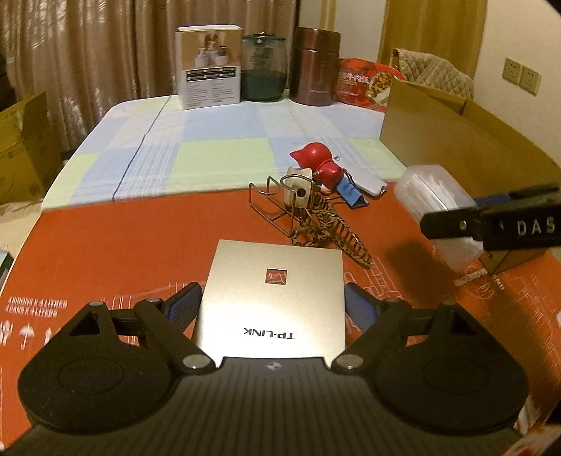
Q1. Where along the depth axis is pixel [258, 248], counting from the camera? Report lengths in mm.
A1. It's about 169 mm away.

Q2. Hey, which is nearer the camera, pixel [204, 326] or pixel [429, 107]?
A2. It's pixel [204, 326].

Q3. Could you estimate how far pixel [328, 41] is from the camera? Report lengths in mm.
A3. The depth is 481 mm.

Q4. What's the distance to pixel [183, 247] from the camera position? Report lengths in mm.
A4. 243 mm.

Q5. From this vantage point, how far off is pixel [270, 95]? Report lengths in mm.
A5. It's roughly 564 mm from the lens.

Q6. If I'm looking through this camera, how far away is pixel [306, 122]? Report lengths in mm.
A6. Its depth is about 493 mm.

